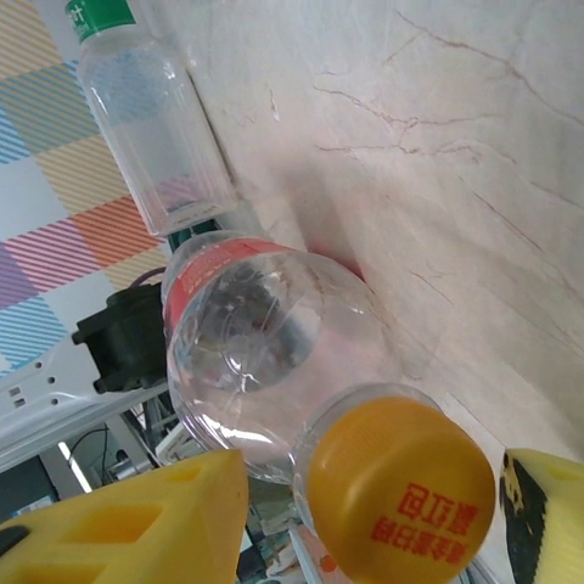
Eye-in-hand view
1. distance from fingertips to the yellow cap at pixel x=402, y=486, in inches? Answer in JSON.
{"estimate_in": 0.9}
